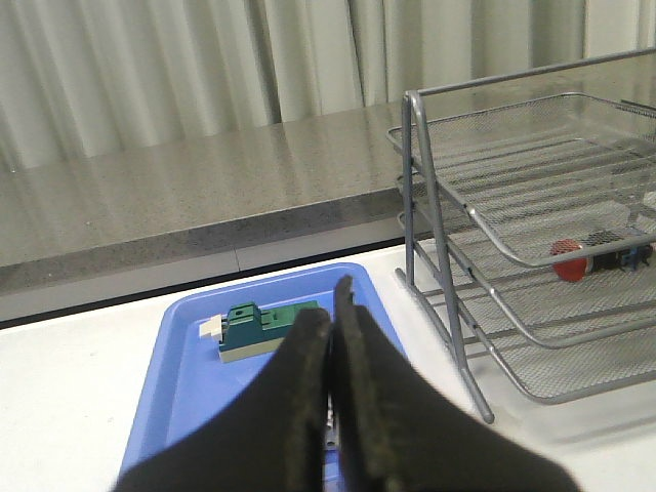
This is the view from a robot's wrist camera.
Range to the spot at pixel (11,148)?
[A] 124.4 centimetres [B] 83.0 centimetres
[A]

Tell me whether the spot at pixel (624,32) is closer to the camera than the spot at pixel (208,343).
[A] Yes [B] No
[B]

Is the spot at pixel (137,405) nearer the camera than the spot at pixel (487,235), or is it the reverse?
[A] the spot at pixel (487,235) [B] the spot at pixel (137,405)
[A]

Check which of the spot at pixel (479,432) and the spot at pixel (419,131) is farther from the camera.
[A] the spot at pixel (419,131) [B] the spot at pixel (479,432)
[A]

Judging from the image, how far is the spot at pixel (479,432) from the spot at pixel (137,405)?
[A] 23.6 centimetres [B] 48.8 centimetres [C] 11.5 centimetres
[B]

